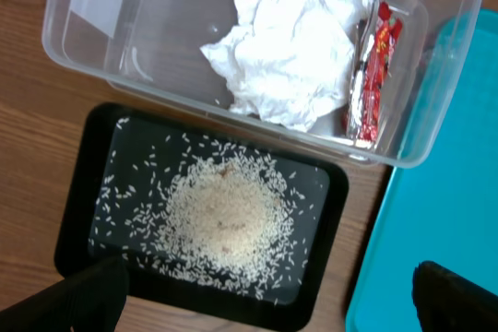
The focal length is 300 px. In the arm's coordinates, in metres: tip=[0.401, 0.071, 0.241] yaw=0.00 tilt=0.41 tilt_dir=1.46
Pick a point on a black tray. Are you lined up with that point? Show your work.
Black tray: at (135, 137)
Going straight down, the gripper lands at: (260, 186)
Error right in the image ≈ -0.140 m
Error up in the image ≈ 0.053 m
Image right, in the arm's axes = (cos(yaw), sin(yaw)) = (cos(0.00), sin(0.00)) = (1.000, 0.000)
Image up, in the arm's axes = (-sin(yaw), cos(yaw)) = (0.000, 1.000)
Move = error right × image right + error up × image up = -0.140 × (1.000, 0.000) + 0.053 × (0.000, 1.000) = (-0.140, 0.053) m
New position = tip + move = (0.401, 0.071) + (-0.140, 0.053) = (0.261, 0.124) m
Distance to move = √((-0.140)² + 0.053²) = 0.150 m
Lined up (within 0.02 m)? 0.150 ≥ 0.02, so no
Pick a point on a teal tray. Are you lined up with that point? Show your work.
Teal tray: at (472, 216)
Going straight down, the gripper lands at: (260, 186)
Error right in the image ≈ 0.248 m
Error up in the image ≈ -0.034 m
Image right, in the arm's axes = (cos(yaw), sin(yaw)) = (cos(0.00), sin(0.00)) = (1.000, 0.000)
Image up, in the arm's axes = (-sin(yaw), cos(yaw)) = (0.000, 1.000)
Move = error right × image right + error up × image up = 0.248 × (1.000, 0.000) + (-0.034) × (0.000, 1.000) = (0.248, -0.034) m
New position = tip + move = (0.401, 0.071) + (0.248, -0.034) = (0.649, 0.037) m
Distance to move = √(0.248² + (-0.034)²) = 0.250 m
Lined up (within 0.02 m)? 0.250 ≥ 0.02, so no
